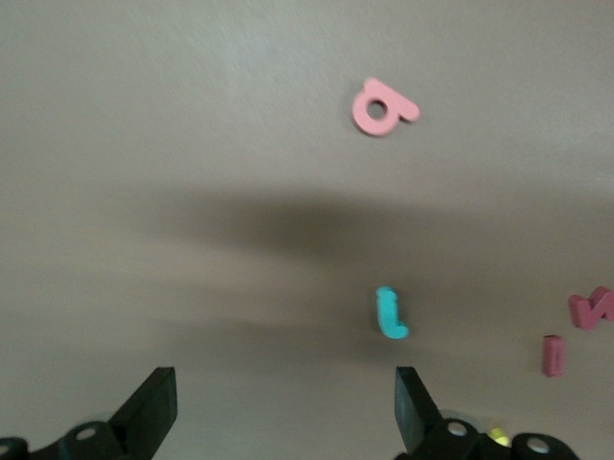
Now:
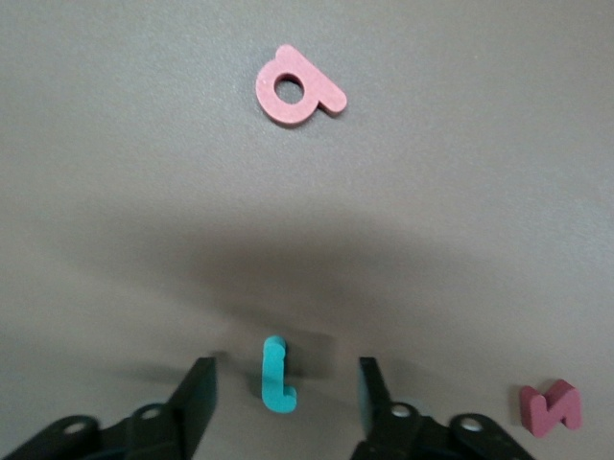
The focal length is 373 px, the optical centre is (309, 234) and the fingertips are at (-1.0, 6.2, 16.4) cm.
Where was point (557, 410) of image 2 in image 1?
[599, 309]
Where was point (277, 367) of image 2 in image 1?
[390, 306]
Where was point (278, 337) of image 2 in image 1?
[388, 287]
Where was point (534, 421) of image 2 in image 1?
[582, 318]
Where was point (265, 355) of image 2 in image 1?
[380, 298]
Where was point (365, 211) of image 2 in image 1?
[438, 187]
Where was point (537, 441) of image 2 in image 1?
[585, 332]
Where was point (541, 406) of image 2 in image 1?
[586, 307]
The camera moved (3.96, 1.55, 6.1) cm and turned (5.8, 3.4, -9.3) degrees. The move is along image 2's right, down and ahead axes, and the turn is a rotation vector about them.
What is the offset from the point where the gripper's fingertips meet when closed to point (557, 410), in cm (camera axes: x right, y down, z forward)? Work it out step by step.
In image 1: (599, 309)
Lens distortion: small
Corrected for the turn = (599, 309) rotated by (-5.8, -3.4, 9.3) degrees = (555, 389)
Parallax in y = 389 - 410 = -21 px
Pixels from centre = 389 - 234 = 155 px
Depth = (focal length × move down - pixels from centre × move ahead) / parallax = (373 × 1.55 - 155 × 6.1) / (-21) = (578.15 - 945.5) / (-21) = -367.35 / (-21) = 17.5 cm
Right of the camera ≈ 11.8 cm
Down from the camera ≈ 8.4 cm
From the fingertips = (right, down, depth) - fingertips = (11.8, 8.4, 17.5) - (-1.0, 6.2, 16.4) = (12.8, 2.2, 1.1) cm
Between the fingers? no
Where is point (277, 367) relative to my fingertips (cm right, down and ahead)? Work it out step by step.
In image 1: (390, 306)
Lens distortion: small
Corrected for the turn = (390, 306) rotated by (-5.8, -3.4, 9.3) degrees = (353, 356)
Parallax in x = 353 - 277 = 76 px
Pixels from centre = 353 - 309 = 44 px
Depth = (focal length × move right - pixels from centre × move ahead) / parallax = (373 × 3.96 - 44 × 6.1) / 76 = (1477.08 - 268.4) / 76 = 1208.68 / 76 = 15.9 cm
Right of the camera = (x - centre x) × depth / focal length = (277 - 309) × 15.9 / 373 = -1.4 cm
Down from the camera = (y - centre y) × depth / focal length = (367 - 234) × 15.9 / 373 = 5.7 cm
From the fingertips = (right, down, depth) - fingertips = (-1.4, 5.7, 15.9) - (-1.0, 6.2, 16.4) = (-0.4, -0.5, -0.5) cm
Between the fingers? yes
